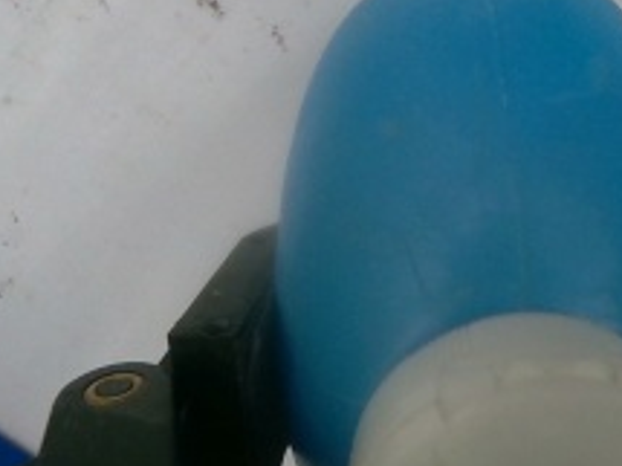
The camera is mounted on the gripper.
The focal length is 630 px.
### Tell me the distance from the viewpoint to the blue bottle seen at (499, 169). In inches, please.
Depth: 3.0 in.

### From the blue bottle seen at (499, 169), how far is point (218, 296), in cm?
About 4.1 cm, straight-line.

